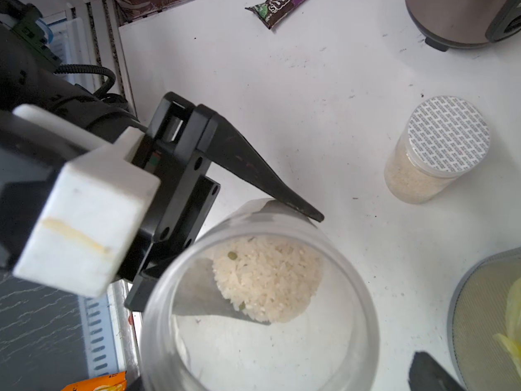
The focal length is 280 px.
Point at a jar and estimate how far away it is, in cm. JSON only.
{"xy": [445, 139], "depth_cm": 29.2}
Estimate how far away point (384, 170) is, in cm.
40.7
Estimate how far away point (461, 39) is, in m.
0.414
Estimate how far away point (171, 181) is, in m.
0.141
